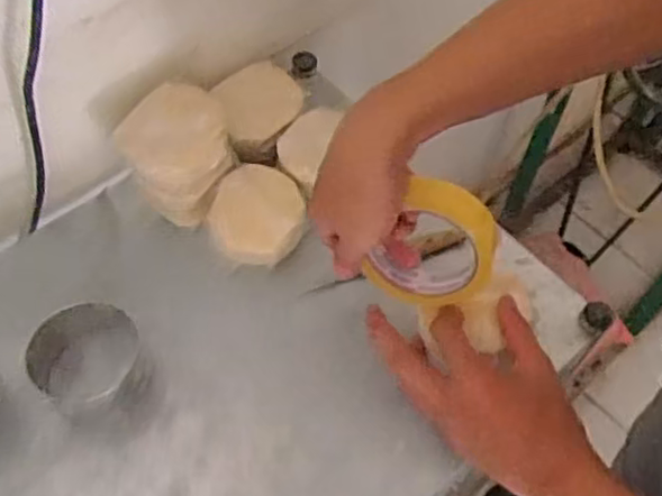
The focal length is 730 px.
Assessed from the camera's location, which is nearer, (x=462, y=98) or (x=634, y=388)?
(x=462, y=98)

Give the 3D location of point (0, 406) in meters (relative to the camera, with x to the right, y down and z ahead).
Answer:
(-0.238, 0.115, 0.531)

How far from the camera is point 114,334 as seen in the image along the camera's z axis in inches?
22.00

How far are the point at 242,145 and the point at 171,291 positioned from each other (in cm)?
13.9

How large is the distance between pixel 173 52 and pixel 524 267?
0.35 m

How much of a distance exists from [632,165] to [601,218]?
0.397 feet

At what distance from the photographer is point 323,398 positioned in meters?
0.56

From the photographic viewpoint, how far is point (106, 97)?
59.3 cm

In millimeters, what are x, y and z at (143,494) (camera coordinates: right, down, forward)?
(-131, 172, 515)

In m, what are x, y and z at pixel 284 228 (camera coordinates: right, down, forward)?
(-0.038, -0.016, 0.597)

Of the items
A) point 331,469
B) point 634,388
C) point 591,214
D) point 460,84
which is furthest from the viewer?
point 591,214

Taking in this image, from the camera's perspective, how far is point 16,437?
0.53 m

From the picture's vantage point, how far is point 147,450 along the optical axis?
1.730ft

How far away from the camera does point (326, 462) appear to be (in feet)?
1.75

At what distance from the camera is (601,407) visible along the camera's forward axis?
4.312ft

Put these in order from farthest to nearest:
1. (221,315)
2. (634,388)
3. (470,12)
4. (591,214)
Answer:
1. (591,214)
2. (634,388)
3. (470,12)
4. (221,315)

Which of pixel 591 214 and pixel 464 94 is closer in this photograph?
pixel 464 94

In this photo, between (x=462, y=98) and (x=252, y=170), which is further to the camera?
(x=252, y=170)

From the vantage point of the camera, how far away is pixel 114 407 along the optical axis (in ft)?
1.76

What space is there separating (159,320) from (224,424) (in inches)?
3.89

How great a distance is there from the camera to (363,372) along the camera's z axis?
0.58m

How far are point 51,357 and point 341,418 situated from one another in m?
0.22

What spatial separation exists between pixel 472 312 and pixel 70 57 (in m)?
0.36
